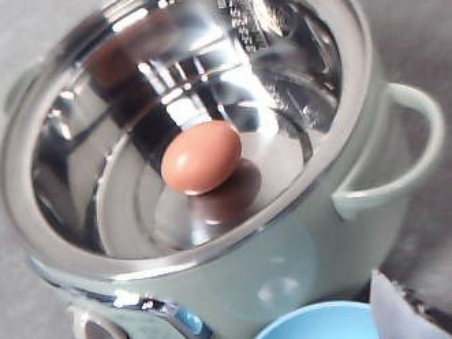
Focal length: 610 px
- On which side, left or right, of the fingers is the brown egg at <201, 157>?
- For the brown egg at <201, 157>, it's right.
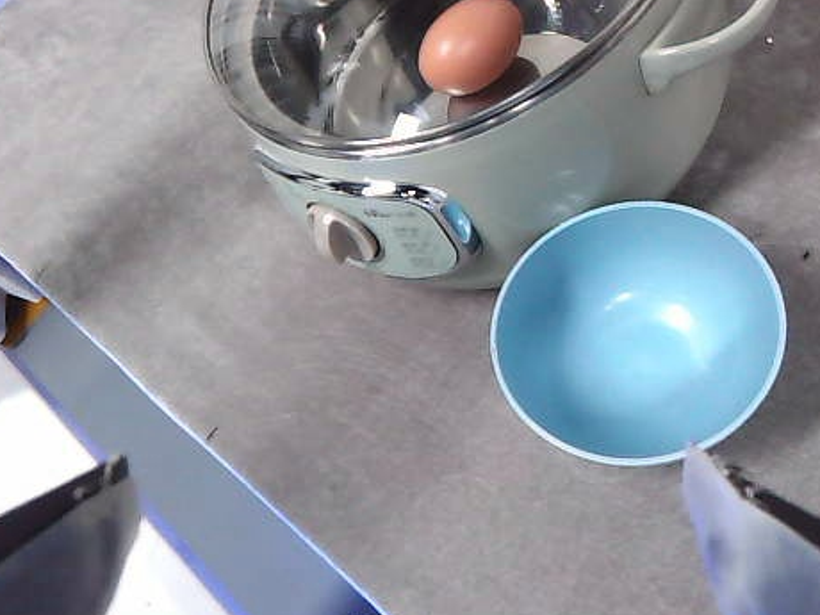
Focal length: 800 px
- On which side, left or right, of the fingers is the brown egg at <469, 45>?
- For the brown egg at <469, 45>, it's right.
